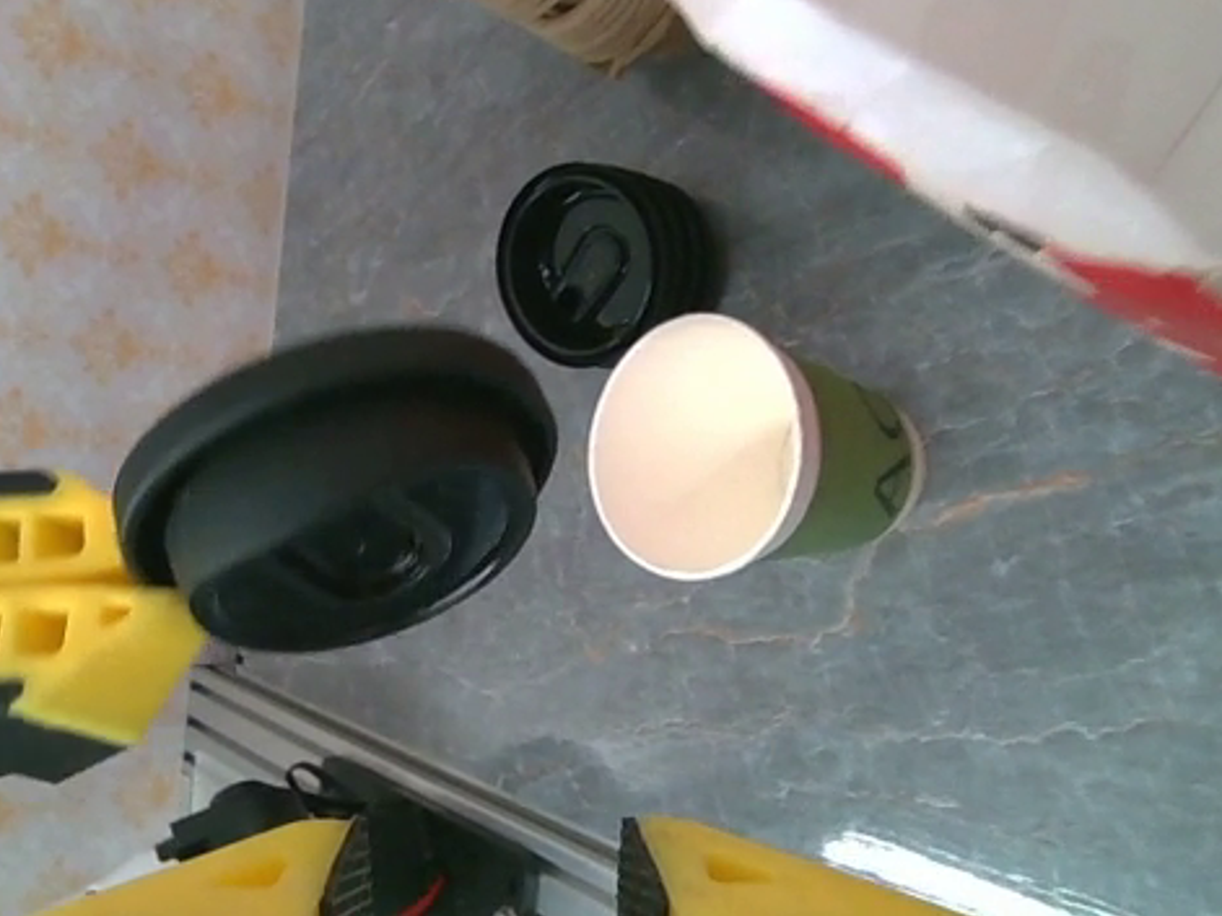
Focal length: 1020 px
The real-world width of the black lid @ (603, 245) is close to 9.9cm.
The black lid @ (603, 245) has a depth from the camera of 45.4cm.
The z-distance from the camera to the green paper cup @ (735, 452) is 41.2cm.
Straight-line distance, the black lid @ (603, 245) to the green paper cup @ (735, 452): 11.4cm.
